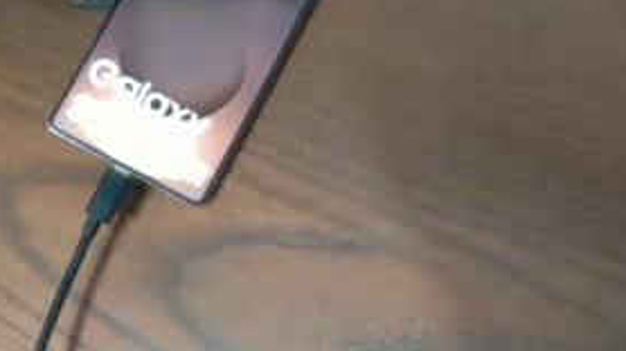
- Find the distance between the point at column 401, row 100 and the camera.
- 12.8 in.
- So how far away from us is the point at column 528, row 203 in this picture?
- 12.0 in.
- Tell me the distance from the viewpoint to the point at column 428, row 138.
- 12.5 in.
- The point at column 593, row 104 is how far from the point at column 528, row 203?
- 1.9 in.
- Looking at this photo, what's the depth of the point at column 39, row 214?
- 12.9 in.
